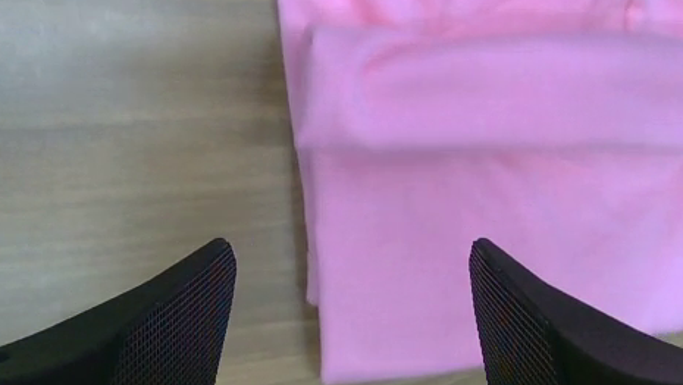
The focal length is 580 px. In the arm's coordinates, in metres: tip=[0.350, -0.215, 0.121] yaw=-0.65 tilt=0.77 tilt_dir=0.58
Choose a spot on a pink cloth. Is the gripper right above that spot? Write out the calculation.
Pink cloth: at (513, 78)
Going straight down, the gripper lands at: (284, 180)
Offset right in the picture ≈ 0.086 m
Offset up in the picture ≈ 0.043 m
Picture right, in the arm's axes = (cos(yaw), sin(yaw)) = (cos(-0.65), sin(-0.65)) = (0.796, -0.605)
Picture up, in the arm's axes = (-sin(yaw), cos(yaw)) = (0.605, 0.796)
Move = offset right × picture right + offset up × picture up = 0.086 × (0.796, -0.605) + 0.043 × (0.605, 0.796) = (0.094, -0.018) m
New position = tip + move = (0.350, -0.215) + (0.094, -0.018) = (0.444, -0.233) m
Length of the move = √(0.094² + (-0.018)²) = 0.096 m
Lined up (within 0.02 m)? 0.096 ≥ 0.02, so no
